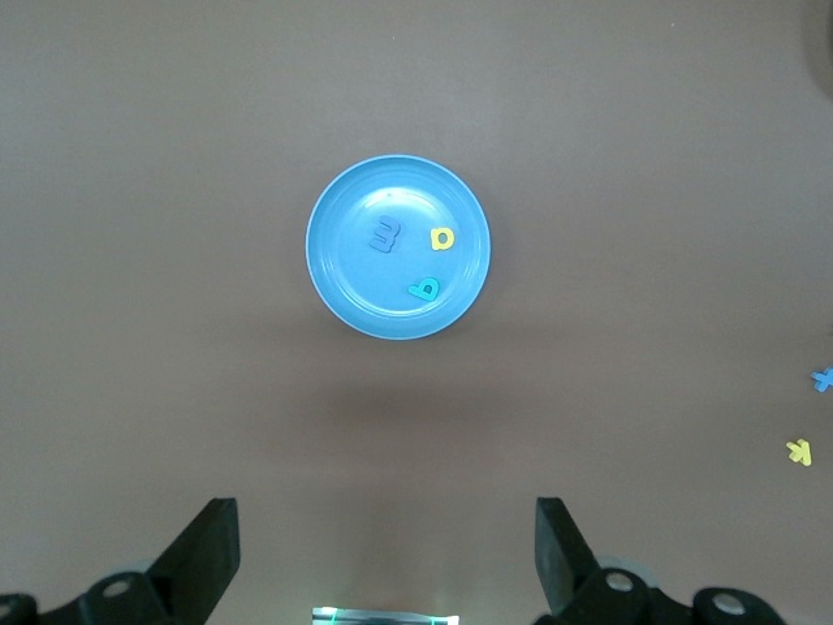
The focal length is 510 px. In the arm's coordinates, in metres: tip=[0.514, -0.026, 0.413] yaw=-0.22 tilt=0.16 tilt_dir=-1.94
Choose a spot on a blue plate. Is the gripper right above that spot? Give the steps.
Blue plate: at (397, 233)
Spot straight below the gripper: (419, 283)
Offset right in the image ≈ -0.023 m
Offset up in the image ≈ 0.055 m
Image right, in the arm's axes = (cos(yaw), sin(yaw)) = (cos(-0.22), sin(-0.22)) = (0.976, -0.218)
Image up, in the arm's axes = (-sin(yaw), cos(yaw)) = (0.218, 0.976)
Move = offset right × image right + offset up × image up = -0.023 × (0.976, -0.218) + 0.055 × (0.218, 0.976) = (-0.010, 0.059) m
Goal = tip + move = (0.514, -0.026) + (-0.010, 0.059) = (0.504, 0.033) m
Length of the move = √((-0.010)² + 0.059²) = 0.060 m
Lined up (within 0.02 m)? 0.060 ≥ 0.02, so no
